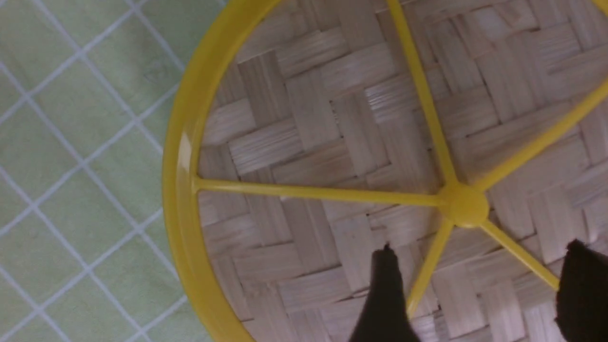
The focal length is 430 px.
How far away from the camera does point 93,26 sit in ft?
0.731

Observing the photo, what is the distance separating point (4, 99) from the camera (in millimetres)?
226

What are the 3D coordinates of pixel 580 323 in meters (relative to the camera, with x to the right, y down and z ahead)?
(0.071, 0.038, 0.110)

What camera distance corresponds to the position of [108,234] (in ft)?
0.745

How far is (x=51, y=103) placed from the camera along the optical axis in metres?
0.226

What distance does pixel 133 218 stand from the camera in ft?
0.742

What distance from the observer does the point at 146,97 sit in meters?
0.223

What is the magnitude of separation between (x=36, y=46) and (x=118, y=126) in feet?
0.196

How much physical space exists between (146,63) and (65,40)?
0.145ft

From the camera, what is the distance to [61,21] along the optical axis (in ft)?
0.731

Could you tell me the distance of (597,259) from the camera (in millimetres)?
105

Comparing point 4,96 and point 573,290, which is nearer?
point 573,290

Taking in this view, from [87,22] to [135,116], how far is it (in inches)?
2.14

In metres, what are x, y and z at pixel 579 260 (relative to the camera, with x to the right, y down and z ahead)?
(0.071, 0.022, 0.112)

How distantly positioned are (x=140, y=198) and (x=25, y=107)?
0.252 feet

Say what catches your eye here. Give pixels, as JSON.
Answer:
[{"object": "knob", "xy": [463, 205]}]

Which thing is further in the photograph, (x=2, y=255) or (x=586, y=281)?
(x=2, y=255)
